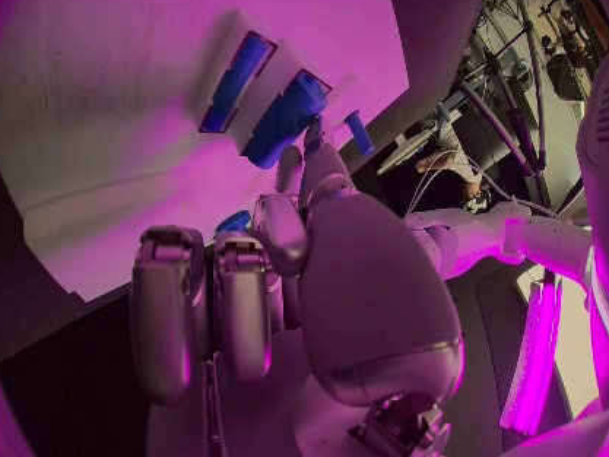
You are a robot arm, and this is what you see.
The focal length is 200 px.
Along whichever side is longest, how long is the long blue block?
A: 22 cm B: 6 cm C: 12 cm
B
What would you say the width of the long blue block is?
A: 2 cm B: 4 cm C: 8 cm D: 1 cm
A
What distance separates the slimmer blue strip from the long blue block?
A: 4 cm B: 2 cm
A
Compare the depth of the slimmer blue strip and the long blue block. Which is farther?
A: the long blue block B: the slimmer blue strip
A
